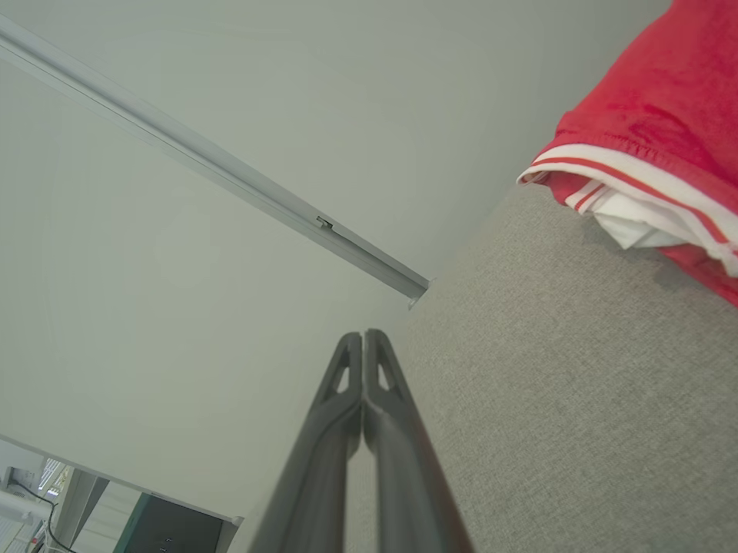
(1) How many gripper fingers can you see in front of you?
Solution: Two fingers
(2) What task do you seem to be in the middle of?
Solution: I seem to be handling laundry, perhaps about to pick up or fold a piece of clothing.
(3) distance camera the spot at pixel column 432, row 319
Round it. Say it as you would aloud.
Solution: forty centimetres
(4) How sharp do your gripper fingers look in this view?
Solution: Somewhat blurry, especially towards the bottom
(5) Can you measure the spot at pixel column 385, row 63 to the garment seen at column 711, row 100? Round it. Say it as you would aloud.
Solution: fifty-four centimetres
